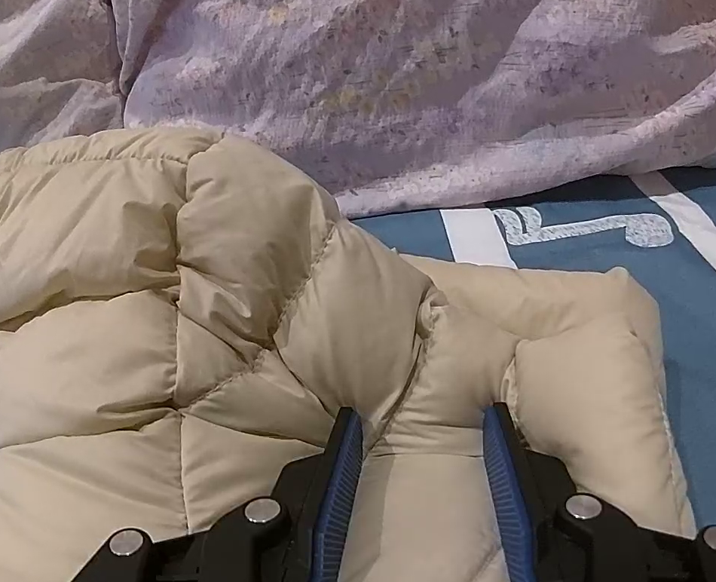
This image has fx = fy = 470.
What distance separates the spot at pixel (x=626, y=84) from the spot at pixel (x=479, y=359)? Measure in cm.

20.5 cm

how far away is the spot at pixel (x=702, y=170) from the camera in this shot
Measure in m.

0.259 m

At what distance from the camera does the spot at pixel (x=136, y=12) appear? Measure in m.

0.239 m

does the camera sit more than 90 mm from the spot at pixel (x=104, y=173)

yep

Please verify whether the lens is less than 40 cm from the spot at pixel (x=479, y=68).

yep

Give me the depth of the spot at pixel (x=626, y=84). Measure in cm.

21.4 cm

